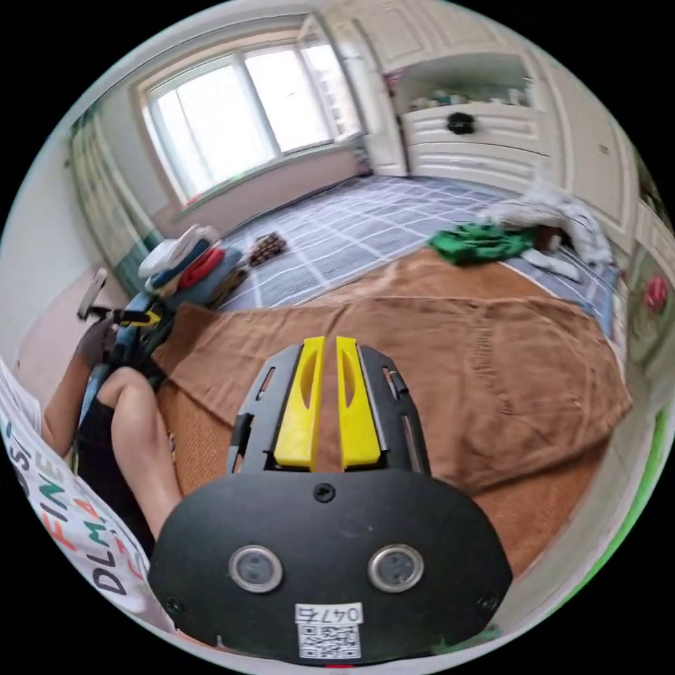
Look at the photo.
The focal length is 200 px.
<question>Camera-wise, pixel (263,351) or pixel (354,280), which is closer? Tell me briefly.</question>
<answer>Looks like pixel (263,351).</answer>
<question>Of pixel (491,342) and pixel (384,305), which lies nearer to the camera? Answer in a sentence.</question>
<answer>Pixel (491,342) is in front.</answer>
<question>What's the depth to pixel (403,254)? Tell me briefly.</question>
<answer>Looks like 54.6 cm.</answer>
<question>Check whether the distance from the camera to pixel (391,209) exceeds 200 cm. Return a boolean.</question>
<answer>False</answer>
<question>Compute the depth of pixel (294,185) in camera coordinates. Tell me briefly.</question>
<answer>Close to 148.1 cm.</answer>
